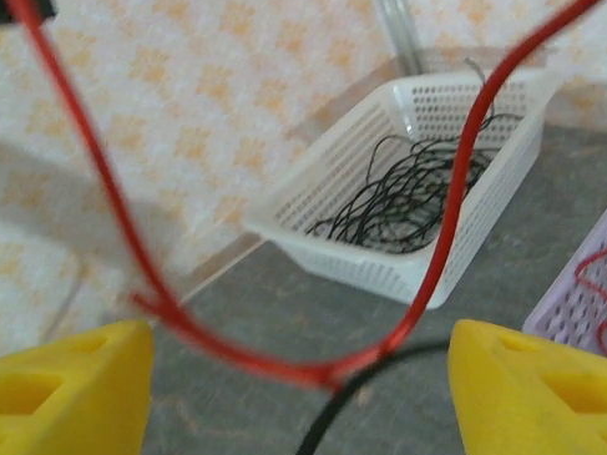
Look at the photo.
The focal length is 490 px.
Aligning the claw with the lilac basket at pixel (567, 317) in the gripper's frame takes 19 centimetres to the right and 18 centimetres down.
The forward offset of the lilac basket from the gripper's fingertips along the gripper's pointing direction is 20 centimetres.
